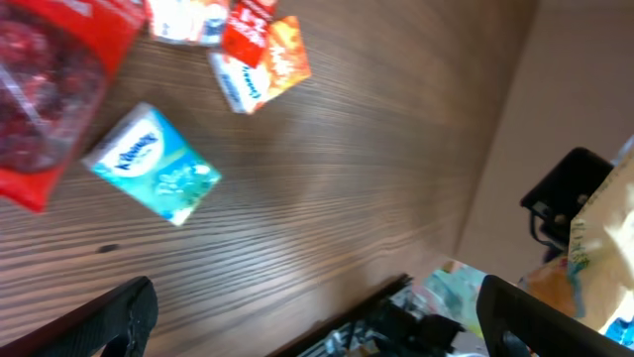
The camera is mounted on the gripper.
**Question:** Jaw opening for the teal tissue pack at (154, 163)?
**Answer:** The physical width of the teal tissue pack at (154, 163) comes out to 4.9 cm.

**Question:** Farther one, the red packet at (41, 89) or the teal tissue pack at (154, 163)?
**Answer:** Of the red packet at (41, 89) and the teal tissue pack at (154, 163), the more remote from the camera is the teal tissue pack.

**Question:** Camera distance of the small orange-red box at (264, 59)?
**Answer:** The distance from the camera to the small orange-red box at (264, 59) comes out to 23.7 cm.

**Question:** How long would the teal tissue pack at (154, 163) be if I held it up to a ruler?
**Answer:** The physical length of the teal tissue pack at (154, 163) comes to roughly 7.3 cm.

